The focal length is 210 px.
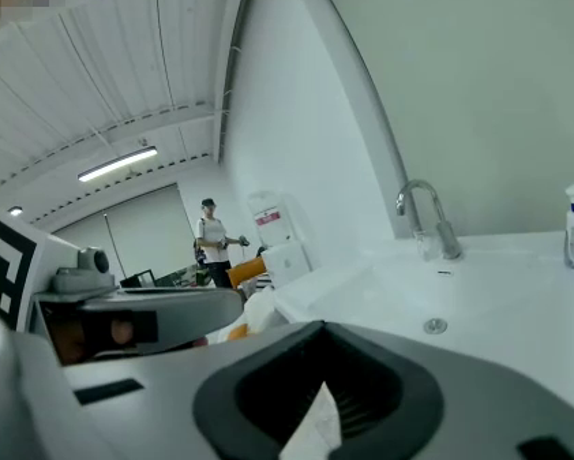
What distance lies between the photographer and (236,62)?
175.6 centimetres

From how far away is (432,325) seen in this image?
1.435 feet

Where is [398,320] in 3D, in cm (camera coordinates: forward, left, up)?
(52.9, -32.4, -27.7)

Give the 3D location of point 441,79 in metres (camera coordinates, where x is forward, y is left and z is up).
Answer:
(0.473, -0.492, 0.520)

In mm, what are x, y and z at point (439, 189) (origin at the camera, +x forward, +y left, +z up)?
(638, -576, 159)

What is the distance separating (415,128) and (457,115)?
0.181m

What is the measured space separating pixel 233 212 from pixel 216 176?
81.4cm

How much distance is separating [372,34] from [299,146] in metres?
0.720

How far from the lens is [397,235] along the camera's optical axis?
747 millimetres

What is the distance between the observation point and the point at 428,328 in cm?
44.0

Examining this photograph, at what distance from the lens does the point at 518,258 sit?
0.966ft

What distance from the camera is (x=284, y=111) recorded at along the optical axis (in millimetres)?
1218

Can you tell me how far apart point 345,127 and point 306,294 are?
2.258ft

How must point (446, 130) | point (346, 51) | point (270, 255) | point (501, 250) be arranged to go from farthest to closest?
point (270, 255) → point (346, 51) → point (446, 130) → point (501, 250)

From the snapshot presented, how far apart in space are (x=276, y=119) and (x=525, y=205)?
4.797ft

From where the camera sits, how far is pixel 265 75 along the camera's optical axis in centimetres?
129.8

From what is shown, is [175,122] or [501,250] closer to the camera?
[501,250]

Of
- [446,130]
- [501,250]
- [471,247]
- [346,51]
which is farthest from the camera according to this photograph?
[346,51]

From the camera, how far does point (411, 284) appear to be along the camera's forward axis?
1.872 feet

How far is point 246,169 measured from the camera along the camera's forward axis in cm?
254.1

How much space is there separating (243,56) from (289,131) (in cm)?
107.5

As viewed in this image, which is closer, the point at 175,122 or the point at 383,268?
the point at 383,268

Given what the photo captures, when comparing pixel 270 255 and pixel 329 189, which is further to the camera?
pixel 270 255
